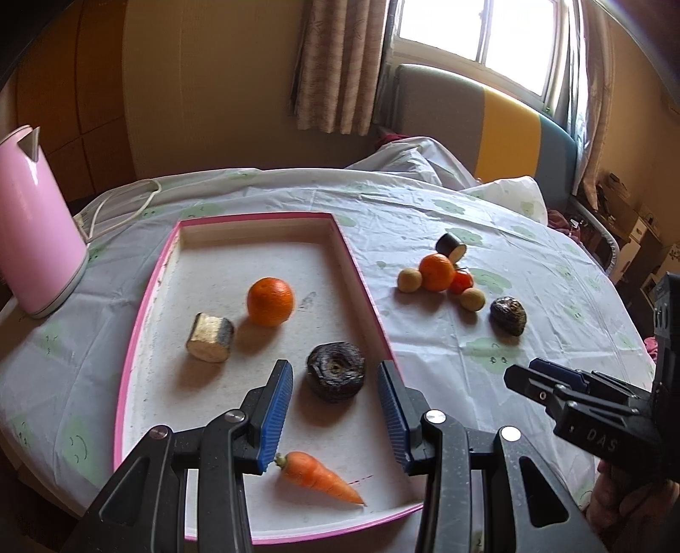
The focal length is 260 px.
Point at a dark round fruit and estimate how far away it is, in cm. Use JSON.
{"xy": [335, 371], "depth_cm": 16.9}
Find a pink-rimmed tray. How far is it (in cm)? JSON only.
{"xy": [140, 315], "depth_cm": 16.7}
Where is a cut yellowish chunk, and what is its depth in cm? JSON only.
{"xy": [210, 336], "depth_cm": 16.5}
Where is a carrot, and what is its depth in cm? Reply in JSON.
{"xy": [316, 476], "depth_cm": 12.3}
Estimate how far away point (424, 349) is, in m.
0.219
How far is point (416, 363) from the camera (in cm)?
20.8
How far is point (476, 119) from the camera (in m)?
0.805
